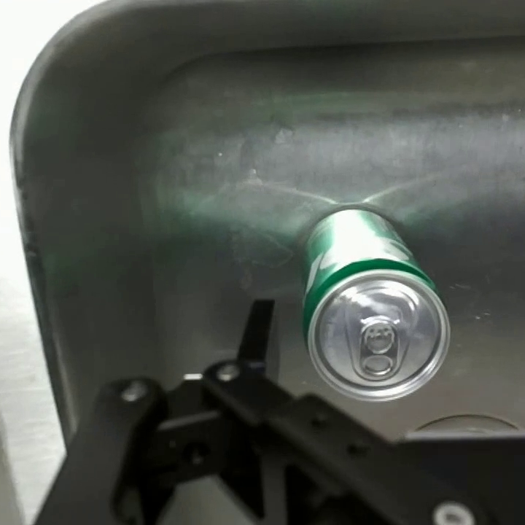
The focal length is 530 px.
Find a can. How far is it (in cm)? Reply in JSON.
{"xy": [375, 318], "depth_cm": 20.4}
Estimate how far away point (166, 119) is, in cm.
27.3
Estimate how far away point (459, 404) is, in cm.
32.9
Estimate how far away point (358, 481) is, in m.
0.079
